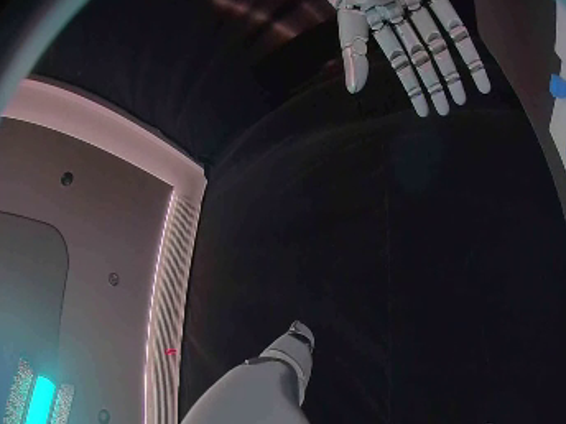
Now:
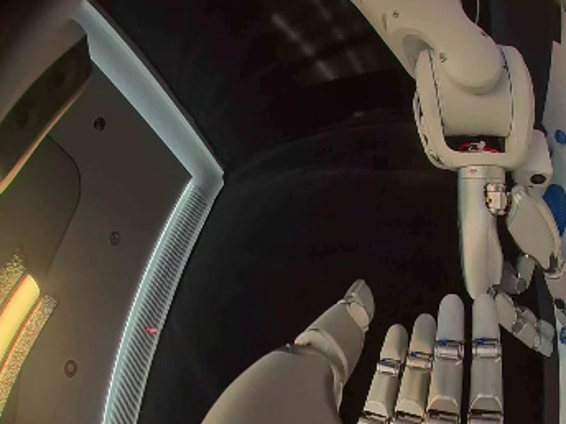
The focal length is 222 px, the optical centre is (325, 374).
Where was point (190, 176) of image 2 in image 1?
[171, 187]
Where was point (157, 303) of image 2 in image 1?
[170, 323]
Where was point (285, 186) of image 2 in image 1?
[271, 165]
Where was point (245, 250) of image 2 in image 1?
[245, 244]
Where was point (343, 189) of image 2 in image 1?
[333, 151]
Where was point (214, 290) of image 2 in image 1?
[223, 294]
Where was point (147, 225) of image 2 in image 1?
[141, 253]
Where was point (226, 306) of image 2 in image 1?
[238, 308]
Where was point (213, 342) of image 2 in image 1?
[233, 348]
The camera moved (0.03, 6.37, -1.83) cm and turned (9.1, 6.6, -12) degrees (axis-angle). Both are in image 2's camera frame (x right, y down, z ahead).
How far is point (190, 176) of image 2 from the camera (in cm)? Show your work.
Match in image 1: (171, 187)
Lens distortion: too large to triangulate
Estimated depth ≈ 104.8 cm
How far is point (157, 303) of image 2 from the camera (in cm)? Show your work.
Match in image 1: (170, 323)
Lens distortion: too large to triangulate
Estimated depth ≈ 102.3 cm
